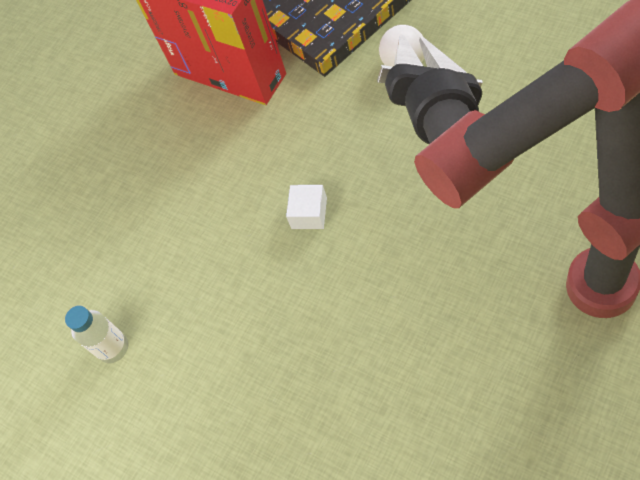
Prompt: Give an estimate of the distance between the bottle @ (96,334) and the point at (625,280). In centimeters, please.
Response: They're about 63.1 cm apart.

Prompt: quick q: the block @ (306,207) under 70 cm from the cam? (Y/N)
Response: N

Prompt: Between the point at (254,81) and the bottle @ (96,334), which is at greater depth?
Response: The point at (254,81) is more distant.

Prompt: between the point at (580,31) and the point at (592,434) which is further from camera
Response: The point at (580,31) is further.

Prompt: How far does the point at (625,280) lie from the point of view of this shot in centimeters?
Response: Maybe 92.1 cm.

